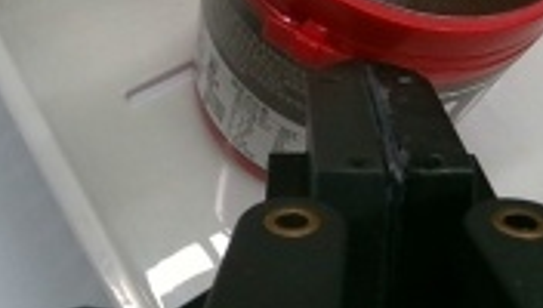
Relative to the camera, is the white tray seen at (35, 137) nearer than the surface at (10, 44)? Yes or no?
Yes.
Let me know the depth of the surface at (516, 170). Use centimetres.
17 centimetres.
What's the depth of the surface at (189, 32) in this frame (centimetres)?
Roughly 18 centimetres.
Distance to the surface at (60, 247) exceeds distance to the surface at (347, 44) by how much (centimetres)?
Around 6 centimetres deeper.
